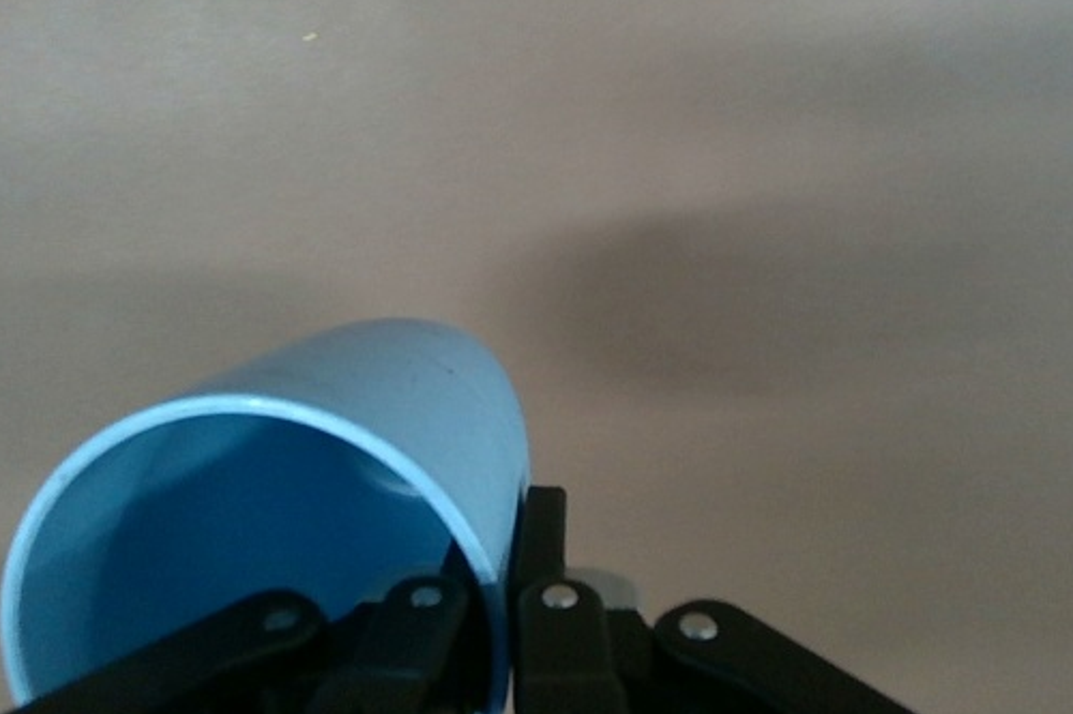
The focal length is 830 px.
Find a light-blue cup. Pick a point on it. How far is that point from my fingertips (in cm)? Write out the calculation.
Where the fingertips would meet: at (514, 567), depth ≈ 16.4 cm
Light-blue cup: at (325, 470), depth ≈ 20.4 cm
Ahead = object depth - fingertip depth = 20.4 - 16.4 = 4.0 cm
Right of the fingertips ≈ -4.9 cm
Down from the fingertips ≈ -0.9 cm
Total distance = √(ahead² + right² + down²) = √(4.0² + (-4.9)² + (-0.9)²) = 6.4 cm
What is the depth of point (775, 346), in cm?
35.2
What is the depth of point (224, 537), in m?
0.166
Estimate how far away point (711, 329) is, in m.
0.349
